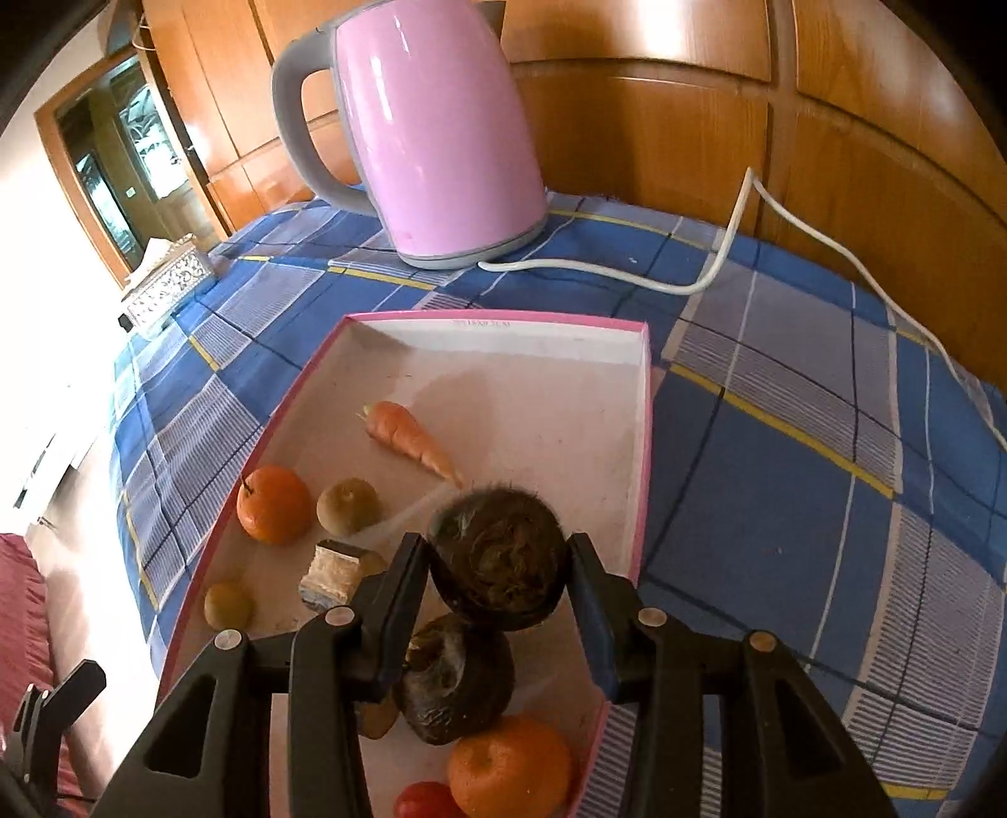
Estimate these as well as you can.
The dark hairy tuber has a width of 3.9 cm.
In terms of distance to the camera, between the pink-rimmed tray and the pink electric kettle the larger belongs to the pink electric kettle.
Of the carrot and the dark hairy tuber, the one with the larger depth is the carrot.
